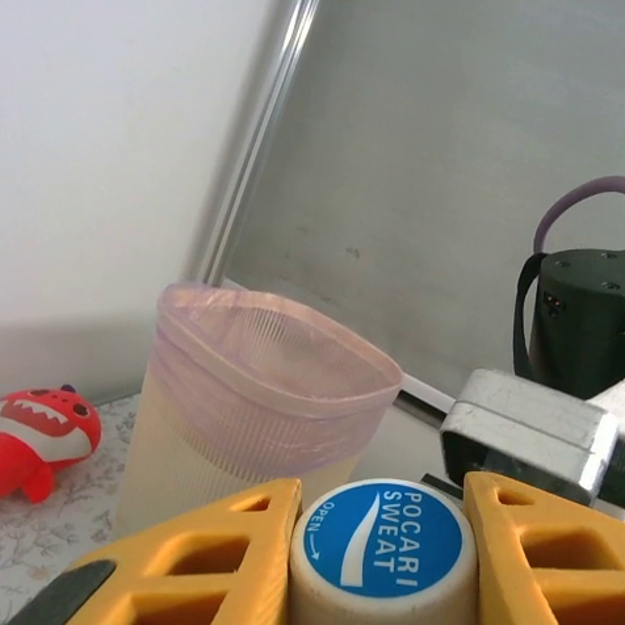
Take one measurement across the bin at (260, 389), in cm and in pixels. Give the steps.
True span ≈ 24.6 cm
Opposite edges: (137, 404), (362, 451)
Apparent span = sqrt((362 - 137)^2 + (451 - 404)^2) = 230 px
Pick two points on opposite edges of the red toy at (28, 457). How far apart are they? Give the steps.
True span ≈ 13.5 cm
Opposite edges: (20, 392), (34, 501)
Apparent span = sqrt((34 - 20)^2 + (501 - 392)^2) = 110 px
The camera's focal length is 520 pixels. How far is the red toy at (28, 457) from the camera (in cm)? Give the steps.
Depth = focal length * true span / apparent span = 520 * 13.5 / 110 = 63.8 cm
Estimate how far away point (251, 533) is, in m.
0.07
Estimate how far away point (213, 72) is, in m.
0.80
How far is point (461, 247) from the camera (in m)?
0.84
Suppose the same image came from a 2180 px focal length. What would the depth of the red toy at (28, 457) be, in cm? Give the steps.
Depth = focal length * true span / apparent span = 2180 * 13.5 / 110 = 267.5 cm
